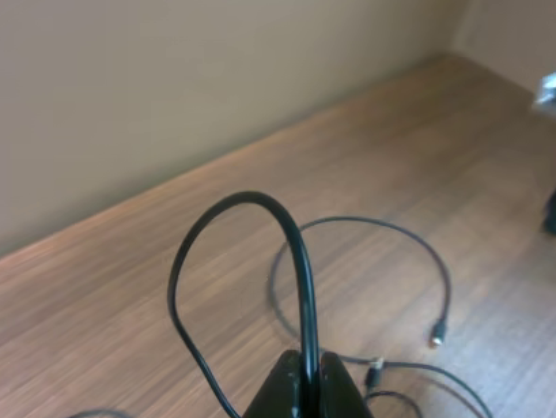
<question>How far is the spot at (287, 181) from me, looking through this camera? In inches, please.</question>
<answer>Approx. 24.2 inches</answer>
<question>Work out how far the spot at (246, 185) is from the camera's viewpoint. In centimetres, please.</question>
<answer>Approx. 60.1 centimetres</answer>
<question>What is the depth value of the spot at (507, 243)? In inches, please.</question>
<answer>Approx. 22.9 inches</answer>
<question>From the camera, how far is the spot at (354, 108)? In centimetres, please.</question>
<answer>Approx. 76.6 centimetres</answer>
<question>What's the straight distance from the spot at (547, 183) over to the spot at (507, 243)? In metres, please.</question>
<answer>Approx. 0.184 metres</answer>
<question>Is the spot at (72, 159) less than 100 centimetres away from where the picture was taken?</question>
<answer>Yes</answer>
